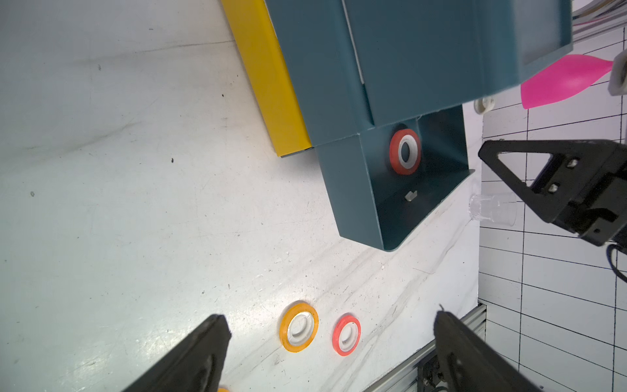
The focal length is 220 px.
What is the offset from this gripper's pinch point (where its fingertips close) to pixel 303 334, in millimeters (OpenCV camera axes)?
(-26, 126, 204)

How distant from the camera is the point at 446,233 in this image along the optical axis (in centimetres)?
56.2

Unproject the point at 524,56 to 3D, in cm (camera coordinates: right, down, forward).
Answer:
(8.9, -5.8, 9.7)

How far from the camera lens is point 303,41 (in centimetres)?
16.3

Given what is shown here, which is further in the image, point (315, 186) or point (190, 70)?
point (315, 186)

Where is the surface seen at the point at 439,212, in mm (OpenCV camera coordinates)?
(289, 37, 536)

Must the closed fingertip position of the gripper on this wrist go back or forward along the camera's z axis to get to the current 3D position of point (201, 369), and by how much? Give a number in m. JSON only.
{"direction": "back", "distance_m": 0.017}

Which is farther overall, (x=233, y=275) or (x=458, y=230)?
(x=458, y=230)

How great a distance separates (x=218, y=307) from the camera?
232mm

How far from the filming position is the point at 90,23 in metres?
0.170

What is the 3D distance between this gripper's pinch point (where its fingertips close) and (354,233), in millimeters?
118

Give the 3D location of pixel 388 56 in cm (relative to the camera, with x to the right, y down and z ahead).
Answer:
(3.9, -7.5, 12.6)

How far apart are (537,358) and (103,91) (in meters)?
1.025

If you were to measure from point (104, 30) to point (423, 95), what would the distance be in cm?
24.5

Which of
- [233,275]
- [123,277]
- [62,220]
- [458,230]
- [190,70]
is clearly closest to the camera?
[62,220]

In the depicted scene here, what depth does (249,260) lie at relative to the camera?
0.251 m

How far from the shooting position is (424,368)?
485 mm

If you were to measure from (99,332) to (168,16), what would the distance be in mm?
259

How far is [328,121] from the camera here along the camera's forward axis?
0.175 m

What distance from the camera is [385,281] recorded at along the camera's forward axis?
41.1 centimetres

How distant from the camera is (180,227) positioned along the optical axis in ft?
0.685

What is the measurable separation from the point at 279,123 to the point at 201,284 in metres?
0.172

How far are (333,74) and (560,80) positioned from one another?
0.507 metres

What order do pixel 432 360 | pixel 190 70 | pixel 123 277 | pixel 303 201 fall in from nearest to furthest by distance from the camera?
pixel 123 277 → pixel 190 70 → pixel 303 201 → pixel 432 360

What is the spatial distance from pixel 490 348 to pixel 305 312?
26.5cm

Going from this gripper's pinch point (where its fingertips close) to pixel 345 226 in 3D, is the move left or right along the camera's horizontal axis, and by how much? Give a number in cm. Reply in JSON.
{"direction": "right", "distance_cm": 2.3}

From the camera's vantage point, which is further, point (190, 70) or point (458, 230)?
point (458, 230)
